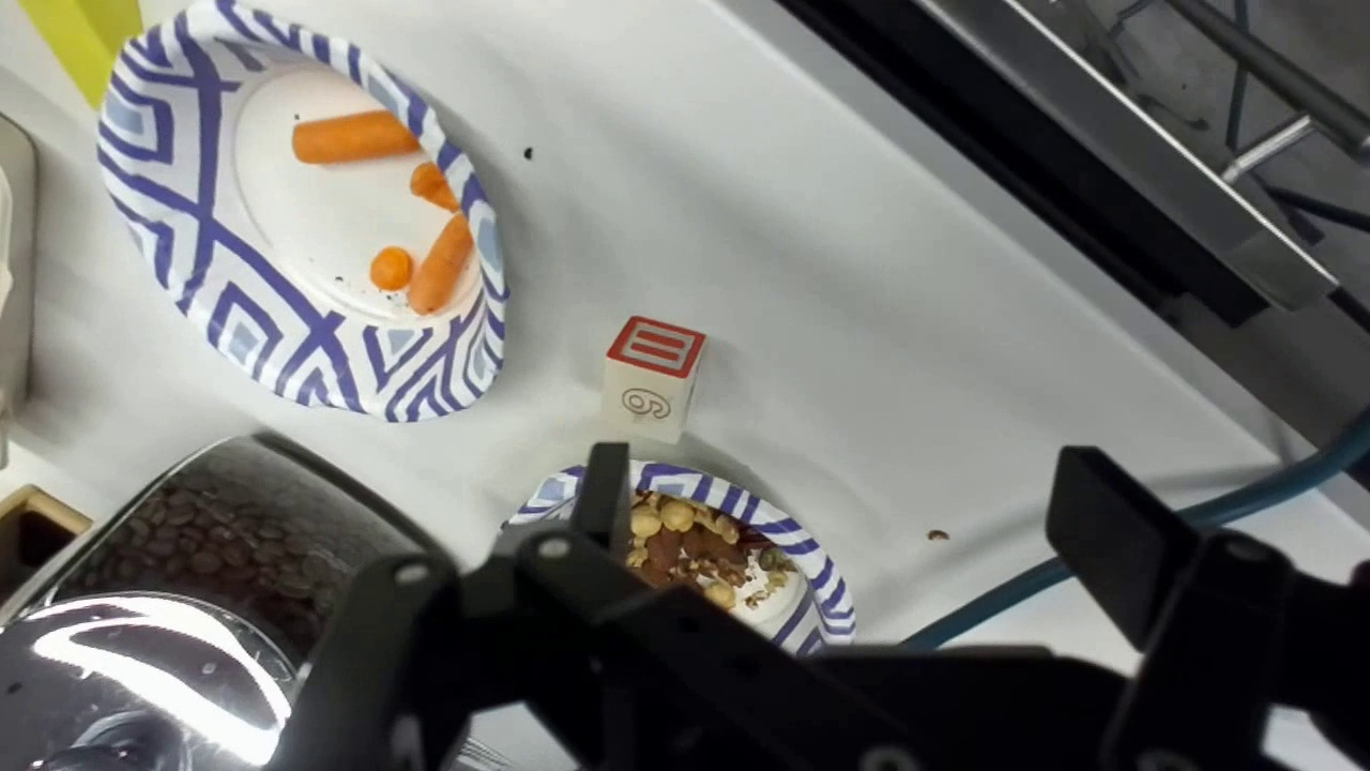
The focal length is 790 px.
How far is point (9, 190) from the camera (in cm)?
30.5
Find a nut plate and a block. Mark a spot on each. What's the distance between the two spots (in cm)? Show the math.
Nut plate: at (797, 552), depth ~ 28.6 cm
Block: at (651, 383), depth ~ 26.8 cm
Offset in the image plane ~ 8.0 cm
Depth offset = 28.6 - 26.8 = 1.8 cm
Distance = sqrt(offset in the image plane**2 + depth offset**2) = sqrt(8.0**2 + 1.8**2) = 8.2 cm
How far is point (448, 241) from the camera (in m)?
0.282
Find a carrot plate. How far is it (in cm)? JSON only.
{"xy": [310, 230], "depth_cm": 30.6}
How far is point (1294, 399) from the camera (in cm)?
29.2
